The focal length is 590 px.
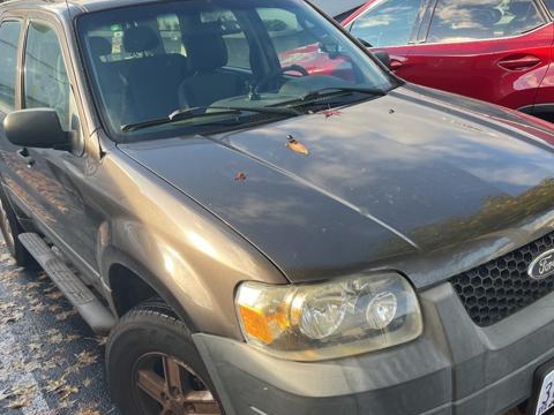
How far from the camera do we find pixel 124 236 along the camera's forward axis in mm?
2292

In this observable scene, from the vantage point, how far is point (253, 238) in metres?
1.83

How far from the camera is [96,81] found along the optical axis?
2728 mm

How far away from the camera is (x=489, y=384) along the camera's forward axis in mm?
1807

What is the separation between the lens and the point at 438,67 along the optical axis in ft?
15.0

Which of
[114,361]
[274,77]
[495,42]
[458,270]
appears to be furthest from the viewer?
[495,42]

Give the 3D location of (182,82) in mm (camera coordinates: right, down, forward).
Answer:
(-452, -601, 2874)

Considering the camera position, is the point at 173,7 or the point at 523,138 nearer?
the point at 523,138

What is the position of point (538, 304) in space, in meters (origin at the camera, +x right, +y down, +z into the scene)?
(0.88, 0.33, 1.96)

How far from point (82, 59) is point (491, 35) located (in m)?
3.01

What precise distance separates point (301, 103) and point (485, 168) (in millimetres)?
1042

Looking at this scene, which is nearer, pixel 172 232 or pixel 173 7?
pixel 172 232

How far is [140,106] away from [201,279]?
115cm

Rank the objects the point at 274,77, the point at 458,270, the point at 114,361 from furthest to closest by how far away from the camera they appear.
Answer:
the point at 274,77 → the point at 114,361 → the point at 458,270

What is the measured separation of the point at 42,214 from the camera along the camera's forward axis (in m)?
3.54

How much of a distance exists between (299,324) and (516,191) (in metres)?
0.94

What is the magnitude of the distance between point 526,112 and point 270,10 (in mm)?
1944

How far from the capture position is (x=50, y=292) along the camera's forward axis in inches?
171

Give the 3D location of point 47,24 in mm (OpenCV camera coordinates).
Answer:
(-1189, -948, 3124)

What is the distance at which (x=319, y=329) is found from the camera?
67.4 inches

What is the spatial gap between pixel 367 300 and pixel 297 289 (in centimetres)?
21

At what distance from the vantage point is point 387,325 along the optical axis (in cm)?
173

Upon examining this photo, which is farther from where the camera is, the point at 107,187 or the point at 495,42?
the point at 495,42
